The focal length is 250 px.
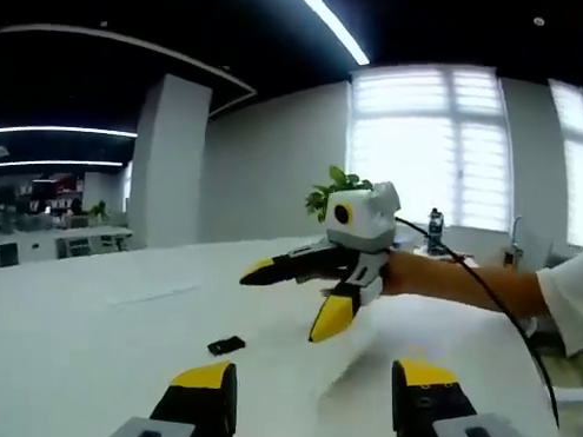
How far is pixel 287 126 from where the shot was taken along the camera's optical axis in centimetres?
294.8

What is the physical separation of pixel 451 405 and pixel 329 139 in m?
2.787

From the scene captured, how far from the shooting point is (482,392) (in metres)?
0.136

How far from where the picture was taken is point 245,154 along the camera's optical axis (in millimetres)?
3299

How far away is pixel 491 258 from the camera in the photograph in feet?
5.636

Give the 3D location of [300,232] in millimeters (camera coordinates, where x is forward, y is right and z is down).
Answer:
(2793, 105, 158)

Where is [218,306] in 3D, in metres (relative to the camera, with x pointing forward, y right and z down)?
(0.365, -0.117, 0.136)

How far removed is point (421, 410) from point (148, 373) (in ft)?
0.741

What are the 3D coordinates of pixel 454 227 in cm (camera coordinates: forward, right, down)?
(197.0, 150.4, 4.7)

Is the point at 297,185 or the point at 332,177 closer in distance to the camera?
the point at 332,177

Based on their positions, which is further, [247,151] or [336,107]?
[247,151]

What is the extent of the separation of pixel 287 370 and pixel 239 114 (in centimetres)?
371.6

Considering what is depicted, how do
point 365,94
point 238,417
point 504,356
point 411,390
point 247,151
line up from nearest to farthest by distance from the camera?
point 411,390
point 238,417
point 504,356
point 365,94
point 247,151

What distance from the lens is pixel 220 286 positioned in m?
0.474

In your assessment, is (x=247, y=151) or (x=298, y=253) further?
(x=247, y=151)

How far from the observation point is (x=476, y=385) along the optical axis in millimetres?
149

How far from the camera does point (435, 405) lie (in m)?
0.055

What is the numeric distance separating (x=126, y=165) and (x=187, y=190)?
2510mm

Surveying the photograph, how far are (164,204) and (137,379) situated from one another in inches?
119.47

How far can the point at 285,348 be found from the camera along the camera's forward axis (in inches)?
9.91

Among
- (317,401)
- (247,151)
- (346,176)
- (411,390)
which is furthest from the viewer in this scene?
(247,151)

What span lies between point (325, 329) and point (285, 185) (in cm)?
278.5

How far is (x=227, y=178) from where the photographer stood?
136.37 inches
